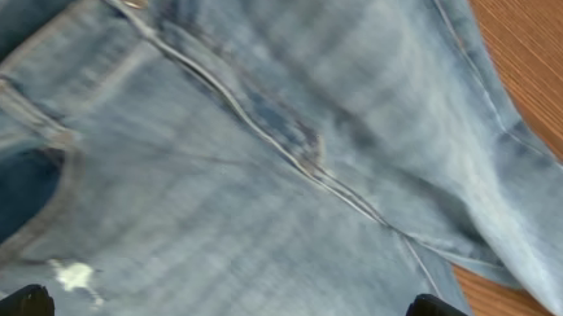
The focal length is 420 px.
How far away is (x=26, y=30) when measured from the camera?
234mm

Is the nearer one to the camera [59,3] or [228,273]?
[59,3]

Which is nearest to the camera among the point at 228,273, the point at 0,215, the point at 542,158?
the point at 0,215

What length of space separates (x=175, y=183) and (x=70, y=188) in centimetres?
6.6

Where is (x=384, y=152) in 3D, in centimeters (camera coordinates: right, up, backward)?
(7.5, 0.4, -32.4)

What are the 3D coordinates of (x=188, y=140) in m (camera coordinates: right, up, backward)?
(-0.062, 0.012, -0.273)

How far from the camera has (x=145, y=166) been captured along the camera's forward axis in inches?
10.40

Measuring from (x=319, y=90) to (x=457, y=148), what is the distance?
0.418ft

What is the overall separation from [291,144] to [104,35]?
0.141m

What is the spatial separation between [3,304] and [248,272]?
234 mm

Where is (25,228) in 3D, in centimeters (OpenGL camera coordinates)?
(-15.6, -4.3, -23.9)

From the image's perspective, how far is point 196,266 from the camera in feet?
0.930

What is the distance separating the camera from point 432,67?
0.338 meters

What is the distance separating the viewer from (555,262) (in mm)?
407

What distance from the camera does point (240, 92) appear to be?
282mm

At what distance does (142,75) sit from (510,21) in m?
0.316

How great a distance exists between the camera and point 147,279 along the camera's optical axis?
270mm

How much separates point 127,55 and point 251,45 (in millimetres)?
82

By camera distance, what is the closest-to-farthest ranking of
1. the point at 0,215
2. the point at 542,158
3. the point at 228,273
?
the point at 0,215 < the point at 228,273 < the point at 542,158

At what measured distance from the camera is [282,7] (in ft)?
0.939

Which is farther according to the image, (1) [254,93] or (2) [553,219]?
(2) [553,219]

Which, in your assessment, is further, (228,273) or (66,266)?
(228,273)

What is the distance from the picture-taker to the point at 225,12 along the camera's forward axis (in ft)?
0.909
